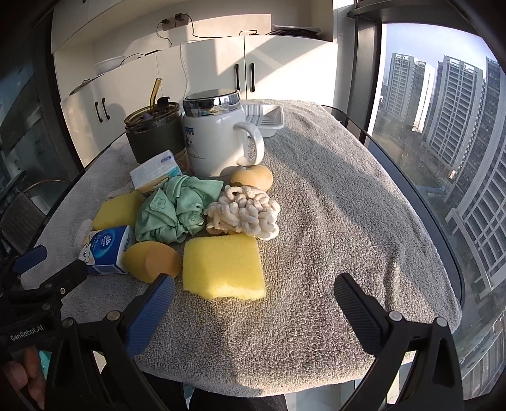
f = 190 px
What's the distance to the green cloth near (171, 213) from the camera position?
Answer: roughly 17.5 cm
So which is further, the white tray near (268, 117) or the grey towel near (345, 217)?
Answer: the white tray
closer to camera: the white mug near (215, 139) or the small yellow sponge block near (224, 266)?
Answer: the small yellow sponge block
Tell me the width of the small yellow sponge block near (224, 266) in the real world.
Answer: roughly 6.5 cm
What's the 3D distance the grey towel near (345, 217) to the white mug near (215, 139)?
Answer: roughly 18.5 cm
